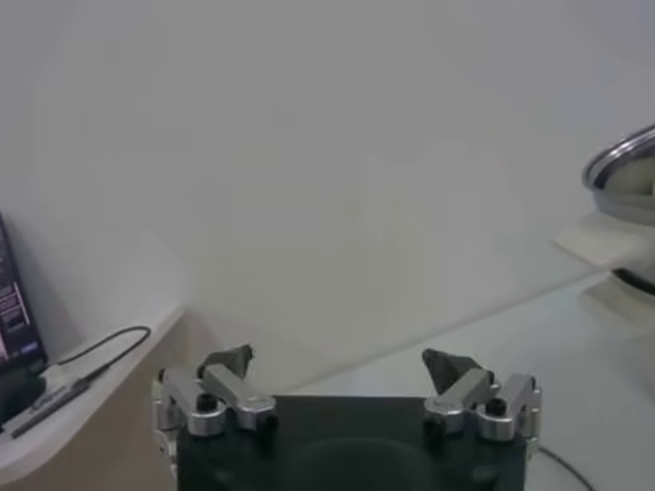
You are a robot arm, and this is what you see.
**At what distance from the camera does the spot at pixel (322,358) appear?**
70.2 cm

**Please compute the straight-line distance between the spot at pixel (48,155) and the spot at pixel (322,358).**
52.3 cm

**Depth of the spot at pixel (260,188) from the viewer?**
65.0 cm

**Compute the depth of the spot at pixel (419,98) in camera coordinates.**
60.9 cm

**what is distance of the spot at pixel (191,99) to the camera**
62.7 cm

